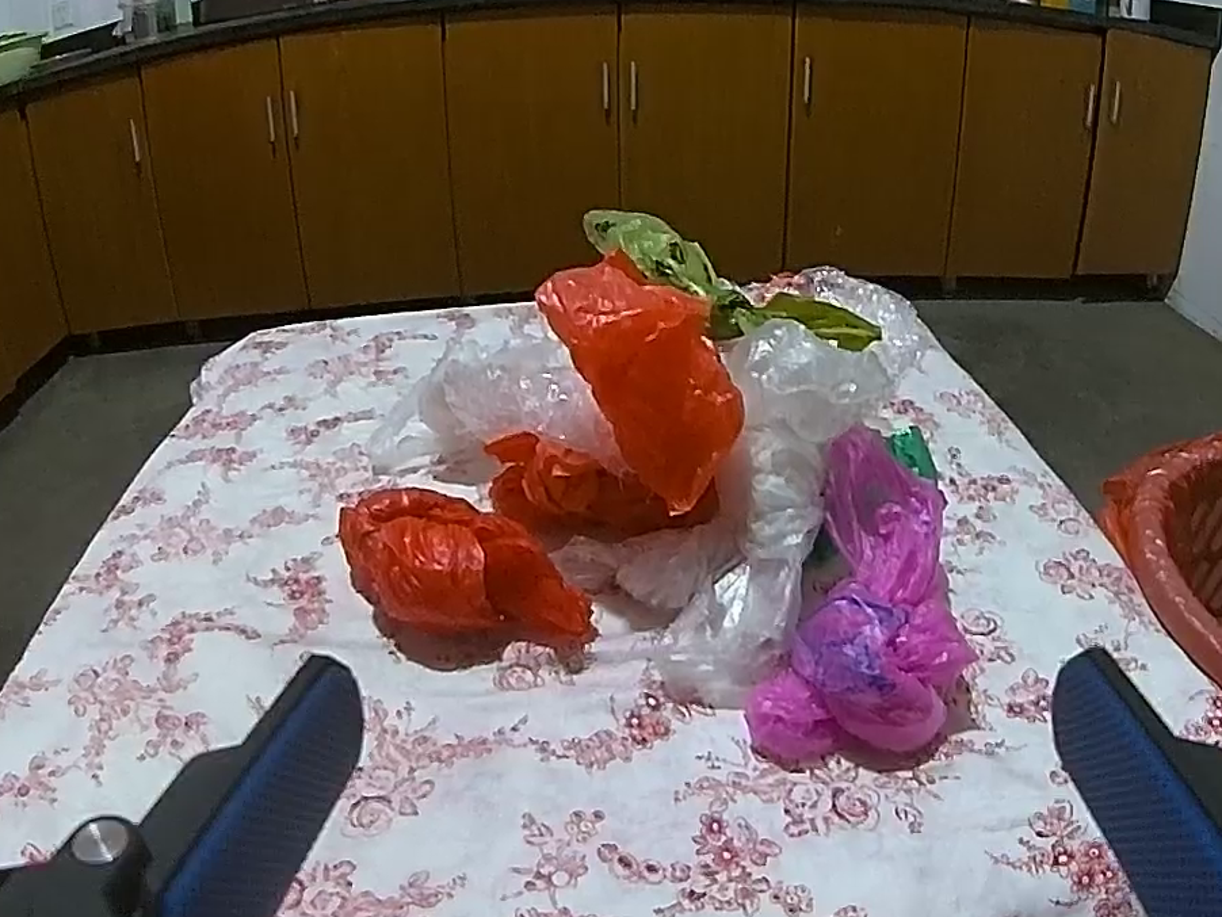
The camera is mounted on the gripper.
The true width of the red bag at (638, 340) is 5.0 centimetres.
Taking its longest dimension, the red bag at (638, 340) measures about 9.3 centimetres.
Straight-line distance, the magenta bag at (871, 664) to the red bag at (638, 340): 14.4 centimetres.
